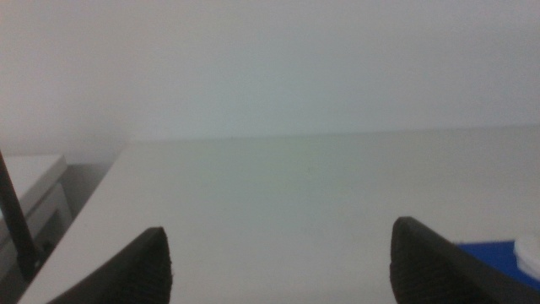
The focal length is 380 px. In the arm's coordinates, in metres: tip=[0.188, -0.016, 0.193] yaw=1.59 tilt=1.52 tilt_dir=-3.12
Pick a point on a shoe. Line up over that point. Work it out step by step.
Shoe: pixel (531, 252)
Spot straight below the gripper: below the image
Gap right in the image ≈ 0.249 m
Gap up in the image ≈ 0.202 m
Image right, in the arm's axes = (cos(yaw), sin(yaw)) = (cos(1.59), sin(1.59)) = (-0.019, 1.000)
Image up, in the arm's axes = (-sin(yaw), cos(yaw)) = (-1.000, -0.019)
Move = gap right × image right + gap up × image up = 0.249 × (-0.019, 1.000) + 0.202 × (-1.000, -0.019) = (-0.207, 0.245) m
Goal = tip + move = (0.188, -0.016) + (-0.207, 0.245) = (-0.019, 0.229) m
Distance to move = √((-0.207)² + 0.245²) = 0.321 m
Lined up before moving (within 0.02 m)? 0.321 ≥ 0.02, so no
